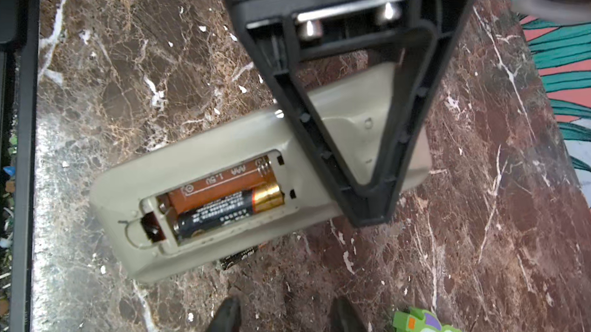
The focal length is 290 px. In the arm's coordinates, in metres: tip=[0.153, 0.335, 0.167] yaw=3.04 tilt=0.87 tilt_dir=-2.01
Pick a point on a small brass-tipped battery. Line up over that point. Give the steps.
Small brass-tipped battery: pixel (248, 202)
Where the gripper would land: (209, 279)
Error right in the picture ≈ -0.010 m (measured parallel to the ground, though from here the point appears right of the landing spot)
Error up in the picture ≈ 0.034 m
Picture right, in the arm's axes = (cos(yaw), sin(yaw)) = (cos(3.04), sin(3.04)) = (-0.995, 0.101)
Picture up, in the arm's axes = (-sin(yaw), cos(yaw)) = (-0.101, -0.995)
Move = error right × picture right + error up × picture up = -0.010 × (-0.995, 0.101) + 0.034 × (-0.101, -0.995) = (0.007, -0.035) m
Target = tip + move = (0.153, 0.335) + (0.007, -0.035) = (0.160, 0.300) m
Distance to move = √(0.007² + (-0.035)²) = 0.036 m
Lined up to begin with (within 0.02 m)? 0.036 ≥ 0.02, so no
